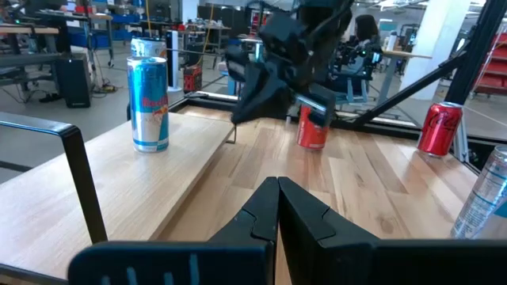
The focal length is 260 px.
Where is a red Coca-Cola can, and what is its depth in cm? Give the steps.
Position in the image: (444, 115)
Opposite edges: (429, 153), (449, 102)
Size in the image = sqrt((449 - 429)^2 + (153 - 102)^2) = 55 px
Physical size: about 12.3 cm
Depth = focal length * physical size / size in the image = 260 * 12.3 / 55 = 58.1 cm
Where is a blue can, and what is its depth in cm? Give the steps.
Position in the image: (146, 67)
Opposite edges: (146, 57), (151, 151)
Size in the image = sqrt((151 - 146)^2 + (151 - 57)^2) = 94 px
Physical size: about 13.9 cm
Depth = focal length * physical size / size in the image = 260 * 13.9 / 94 = 38.4 cm
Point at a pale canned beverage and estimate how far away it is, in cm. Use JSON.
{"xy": [481, 221], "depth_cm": 31.2}
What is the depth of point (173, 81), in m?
4.700
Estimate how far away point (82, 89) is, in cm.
329.0
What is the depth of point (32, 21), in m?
3.282
